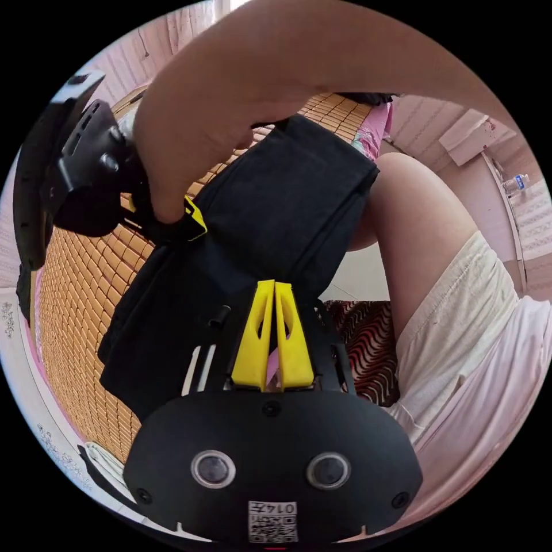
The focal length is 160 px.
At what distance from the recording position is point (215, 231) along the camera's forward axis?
0.178m

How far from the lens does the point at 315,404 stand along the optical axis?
4.7cm

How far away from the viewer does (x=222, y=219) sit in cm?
17.9

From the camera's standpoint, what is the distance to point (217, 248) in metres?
0.179

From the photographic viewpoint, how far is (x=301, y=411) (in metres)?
0.045

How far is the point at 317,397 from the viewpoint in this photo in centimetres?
4.9

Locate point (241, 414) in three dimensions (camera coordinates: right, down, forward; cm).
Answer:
(-1.2, 4.5, 4.3)

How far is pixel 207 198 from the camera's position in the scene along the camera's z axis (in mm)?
184

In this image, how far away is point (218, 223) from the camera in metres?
0.178

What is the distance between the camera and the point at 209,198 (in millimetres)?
184
